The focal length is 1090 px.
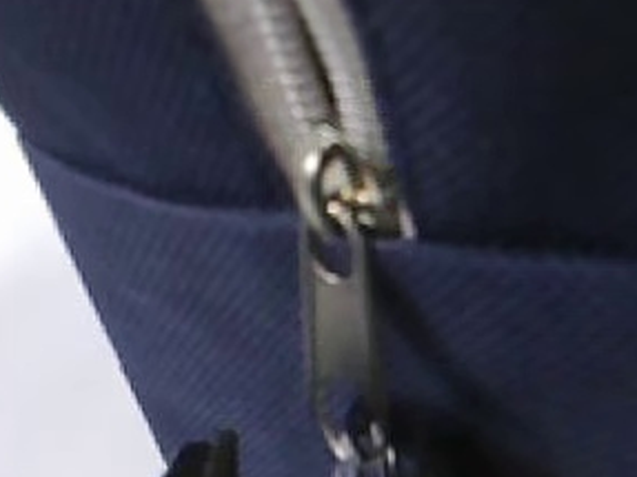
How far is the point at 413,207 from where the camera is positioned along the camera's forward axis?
0.307 feet

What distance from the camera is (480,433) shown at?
0.361ft

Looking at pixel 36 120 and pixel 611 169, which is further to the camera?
pixel 36 120

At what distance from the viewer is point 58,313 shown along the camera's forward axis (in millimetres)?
256

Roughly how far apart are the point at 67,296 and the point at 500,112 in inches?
7.65

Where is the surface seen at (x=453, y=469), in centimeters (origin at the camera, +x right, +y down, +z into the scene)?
(1.3, 2.3, 10.5)

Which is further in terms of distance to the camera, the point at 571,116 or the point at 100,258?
the point at 100,258

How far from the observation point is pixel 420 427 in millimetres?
114

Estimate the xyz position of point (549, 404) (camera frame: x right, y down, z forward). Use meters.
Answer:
(0.022, 0.016, 0.102)

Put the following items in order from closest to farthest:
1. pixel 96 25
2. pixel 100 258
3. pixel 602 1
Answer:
pixel 602 1, pixel 96 25, pixel 100 258

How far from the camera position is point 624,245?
8.7 centimetres

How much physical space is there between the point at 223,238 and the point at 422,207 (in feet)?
0.082

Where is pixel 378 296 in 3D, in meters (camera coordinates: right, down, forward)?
(0.006, 0.005, 0.103)

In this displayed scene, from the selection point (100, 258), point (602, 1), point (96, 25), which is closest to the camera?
point (602, 1)

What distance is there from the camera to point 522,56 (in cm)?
7.8

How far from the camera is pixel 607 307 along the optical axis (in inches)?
3.57

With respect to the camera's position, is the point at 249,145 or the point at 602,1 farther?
the point at 249,145

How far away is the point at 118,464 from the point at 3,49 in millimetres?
128

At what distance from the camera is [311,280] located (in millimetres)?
104

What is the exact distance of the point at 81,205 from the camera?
0.388 ft

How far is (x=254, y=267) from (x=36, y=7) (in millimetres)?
32

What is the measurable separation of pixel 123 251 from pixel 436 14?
0.055 m
